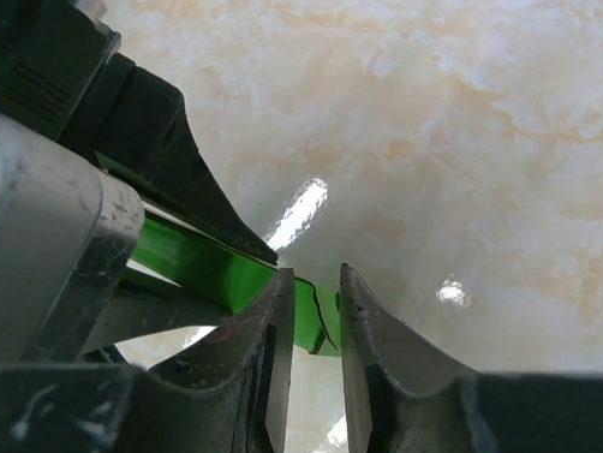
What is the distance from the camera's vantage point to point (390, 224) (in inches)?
10.18

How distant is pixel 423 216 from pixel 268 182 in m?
0.100

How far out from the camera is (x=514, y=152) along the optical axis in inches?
9.45

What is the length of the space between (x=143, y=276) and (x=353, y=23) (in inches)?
8.55

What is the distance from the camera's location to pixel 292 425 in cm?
25.5

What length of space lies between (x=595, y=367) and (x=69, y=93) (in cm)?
22.8

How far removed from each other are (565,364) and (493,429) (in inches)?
8.46

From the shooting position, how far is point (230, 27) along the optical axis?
341 millimetres

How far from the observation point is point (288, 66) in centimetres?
31.2

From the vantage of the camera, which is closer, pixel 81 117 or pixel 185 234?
pixel 81 117

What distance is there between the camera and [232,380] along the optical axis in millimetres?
68

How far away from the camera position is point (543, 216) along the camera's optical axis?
0.746 ft

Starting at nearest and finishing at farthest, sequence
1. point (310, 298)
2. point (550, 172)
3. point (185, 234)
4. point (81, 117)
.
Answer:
point (81, 117), point (310, 298), point (185, 234), point (550, 172)

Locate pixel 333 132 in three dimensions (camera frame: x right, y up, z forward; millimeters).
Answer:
(20, 57, 286)

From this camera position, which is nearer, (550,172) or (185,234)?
(185,234)

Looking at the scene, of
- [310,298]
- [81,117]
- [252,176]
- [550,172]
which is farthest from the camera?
[252,176]

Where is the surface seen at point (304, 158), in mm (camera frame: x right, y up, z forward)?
(2, 42, 291)

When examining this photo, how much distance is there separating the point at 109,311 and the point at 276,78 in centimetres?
21.8

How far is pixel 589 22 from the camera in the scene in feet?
0.785

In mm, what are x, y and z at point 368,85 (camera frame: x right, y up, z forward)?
(41, 86, 284)

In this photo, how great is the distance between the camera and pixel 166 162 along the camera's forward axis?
128mm

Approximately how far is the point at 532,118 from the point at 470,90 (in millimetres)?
38
